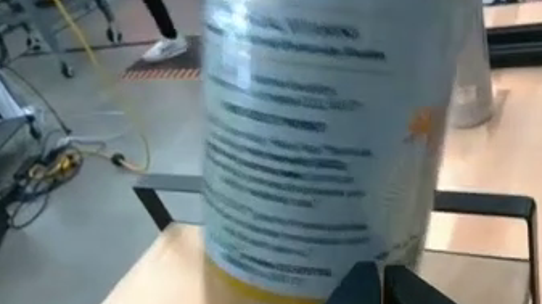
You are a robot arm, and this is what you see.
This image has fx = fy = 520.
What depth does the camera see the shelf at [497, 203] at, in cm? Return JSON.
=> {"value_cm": 18.0}
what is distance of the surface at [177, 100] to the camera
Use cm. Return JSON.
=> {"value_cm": 303.3}
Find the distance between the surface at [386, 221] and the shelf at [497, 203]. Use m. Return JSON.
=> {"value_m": 0.093}
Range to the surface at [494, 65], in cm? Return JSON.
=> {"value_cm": 59.5}
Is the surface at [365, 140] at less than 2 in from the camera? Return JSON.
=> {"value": false}
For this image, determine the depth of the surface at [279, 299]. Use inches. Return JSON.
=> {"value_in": 4.5}
